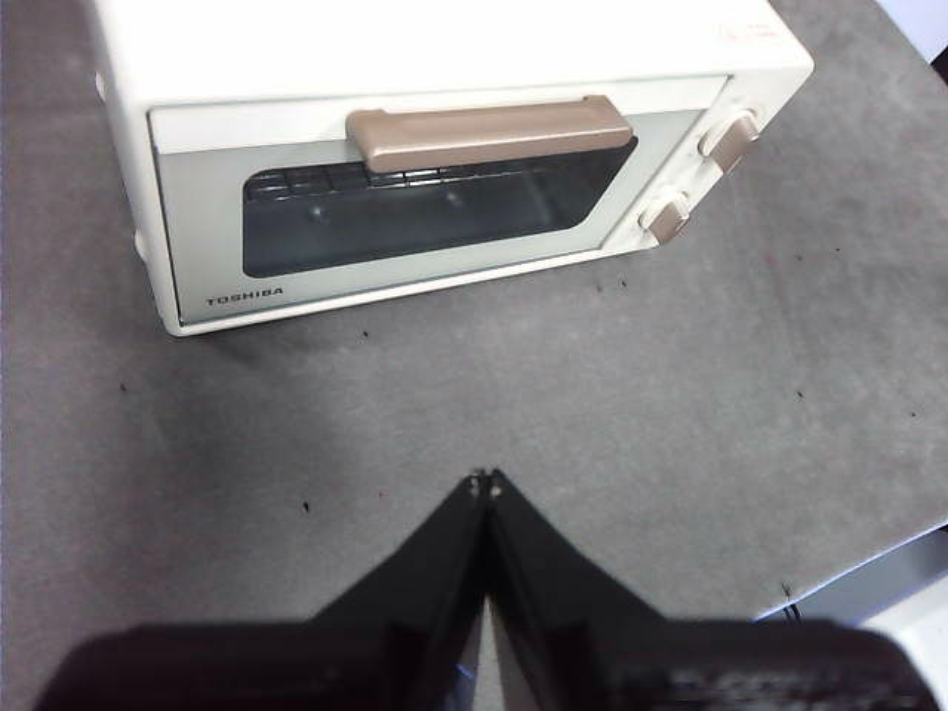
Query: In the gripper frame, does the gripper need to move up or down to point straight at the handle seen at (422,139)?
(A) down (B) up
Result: (B)
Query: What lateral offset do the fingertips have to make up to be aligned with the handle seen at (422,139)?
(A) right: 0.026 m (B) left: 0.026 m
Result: (B)
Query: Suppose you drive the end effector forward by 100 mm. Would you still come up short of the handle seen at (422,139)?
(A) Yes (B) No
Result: (A)
